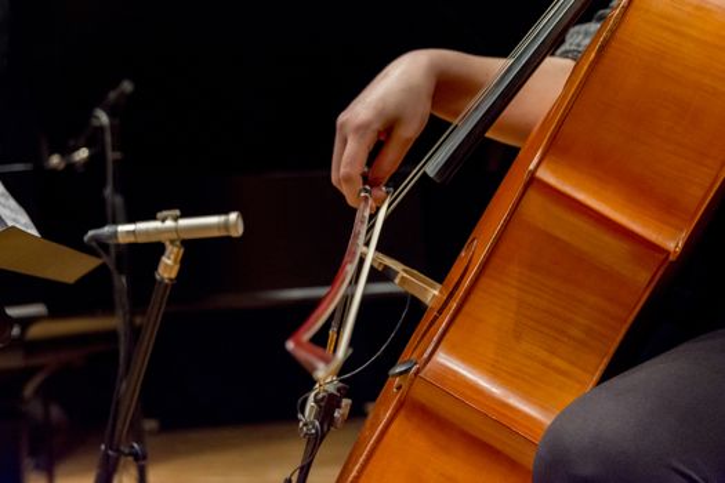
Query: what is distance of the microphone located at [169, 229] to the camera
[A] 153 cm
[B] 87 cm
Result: A
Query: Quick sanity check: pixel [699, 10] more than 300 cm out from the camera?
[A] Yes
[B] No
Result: B
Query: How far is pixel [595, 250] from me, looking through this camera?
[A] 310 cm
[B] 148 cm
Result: B
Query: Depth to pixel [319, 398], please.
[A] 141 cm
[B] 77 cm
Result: A
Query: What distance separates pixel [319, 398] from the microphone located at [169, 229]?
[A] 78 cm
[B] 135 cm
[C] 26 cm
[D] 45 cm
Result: C
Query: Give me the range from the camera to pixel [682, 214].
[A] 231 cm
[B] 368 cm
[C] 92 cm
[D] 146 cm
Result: D
